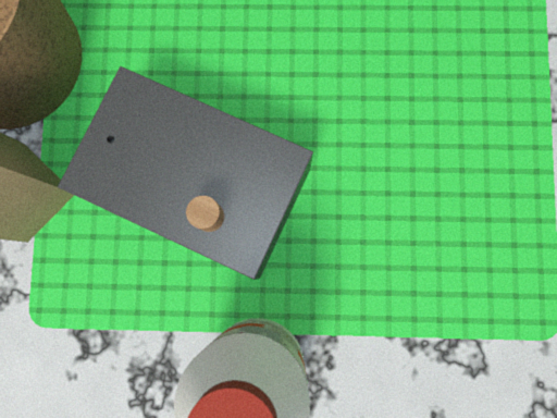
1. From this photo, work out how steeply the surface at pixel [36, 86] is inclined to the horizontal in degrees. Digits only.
86
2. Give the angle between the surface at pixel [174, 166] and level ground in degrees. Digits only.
0
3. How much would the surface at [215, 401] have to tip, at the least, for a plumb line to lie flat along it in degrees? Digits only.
90
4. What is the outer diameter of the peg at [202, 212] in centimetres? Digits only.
1.5
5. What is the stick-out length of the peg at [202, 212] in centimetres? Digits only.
1.9
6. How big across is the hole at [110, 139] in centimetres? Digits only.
0.4
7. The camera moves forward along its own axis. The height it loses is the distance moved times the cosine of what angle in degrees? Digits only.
7
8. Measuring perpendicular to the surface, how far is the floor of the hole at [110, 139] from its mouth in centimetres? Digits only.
0.6
